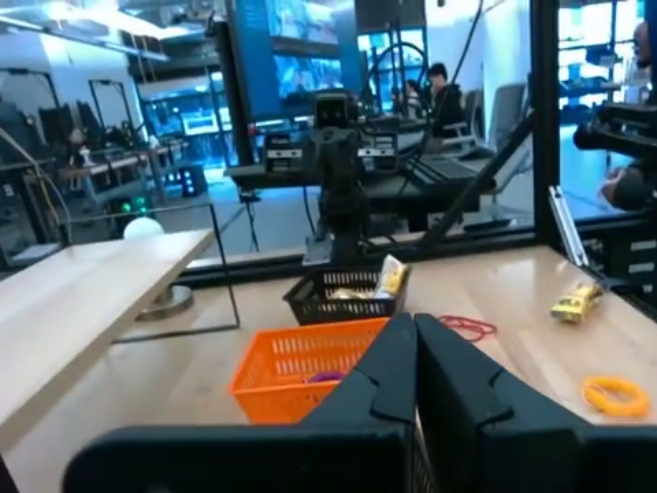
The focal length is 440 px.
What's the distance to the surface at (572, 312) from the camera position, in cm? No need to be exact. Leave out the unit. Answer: 50
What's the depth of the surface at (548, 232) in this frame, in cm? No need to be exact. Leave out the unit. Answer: 76
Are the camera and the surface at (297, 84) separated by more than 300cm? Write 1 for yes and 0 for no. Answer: 0
